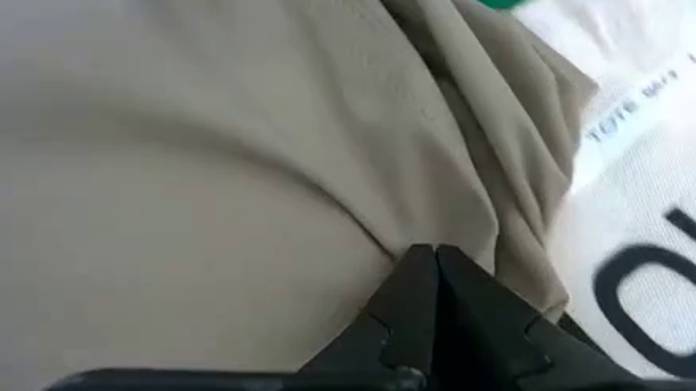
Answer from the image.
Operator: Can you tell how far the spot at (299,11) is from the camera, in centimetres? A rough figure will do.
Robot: approx. 13 cm
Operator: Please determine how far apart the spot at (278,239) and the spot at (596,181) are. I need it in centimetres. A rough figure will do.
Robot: approx. 8 cm
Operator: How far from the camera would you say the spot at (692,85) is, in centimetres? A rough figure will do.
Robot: approx. 14 cm
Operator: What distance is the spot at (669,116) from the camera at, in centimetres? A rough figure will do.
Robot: approx. 14 cm
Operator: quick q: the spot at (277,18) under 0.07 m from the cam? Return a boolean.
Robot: false
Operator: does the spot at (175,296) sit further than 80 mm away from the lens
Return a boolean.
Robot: true
